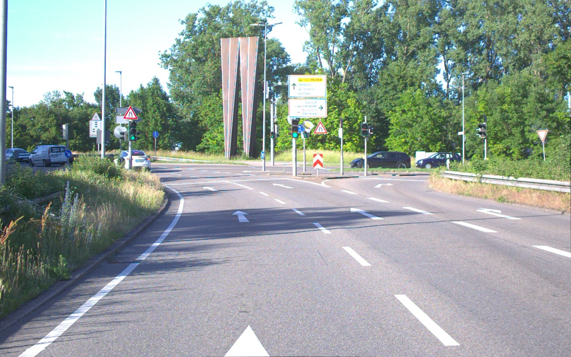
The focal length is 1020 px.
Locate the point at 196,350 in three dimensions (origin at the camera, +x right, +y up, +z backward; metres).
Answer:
(-0.68, -1.36, -7.97)

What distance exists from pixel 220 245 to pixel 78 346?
30.6ft

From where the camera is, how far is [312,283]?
474 inches

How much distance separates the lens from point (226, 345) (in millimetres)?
8159

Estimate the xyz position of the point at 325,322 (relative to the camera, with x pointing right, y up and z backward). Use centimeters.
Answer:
(39, -135, -939)

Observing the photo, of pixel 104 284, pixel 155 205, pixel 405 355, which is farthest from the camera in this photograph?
pixel 155 205

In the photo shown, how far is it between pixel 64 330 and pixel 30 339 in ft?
1.51

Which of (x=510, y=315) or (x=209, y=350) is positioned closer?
(x=209, y=350)

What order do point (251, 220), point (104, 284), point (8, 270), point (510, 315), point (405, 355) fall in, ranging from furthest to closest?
point (251, 220) → point (104, 284) → point (8, 270) → point (510, 315) → point (405, 355)

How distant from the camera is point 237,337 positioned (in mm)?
8462

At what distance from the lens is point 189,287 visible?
11.8 meters

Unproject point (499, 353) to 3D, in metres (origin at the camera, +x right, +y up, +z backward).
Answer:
(1.65, -1.35, -7.79)

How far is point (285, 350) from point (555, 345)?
2.21 m

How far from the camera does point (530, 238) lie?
1824cm

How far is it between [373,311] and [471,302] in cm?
126

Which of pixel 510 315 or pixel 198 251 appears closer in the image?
pixel 510 315

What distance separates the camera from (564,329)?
29.5ft

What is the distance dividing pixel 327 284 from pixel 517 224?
34.7 ft

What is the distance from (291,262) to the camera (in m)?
14.5

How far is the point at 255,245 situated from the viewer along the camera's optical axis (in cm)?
1733

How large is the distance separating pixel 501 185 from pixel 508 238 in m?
15.8

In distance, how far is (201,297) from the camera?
35.9 ft
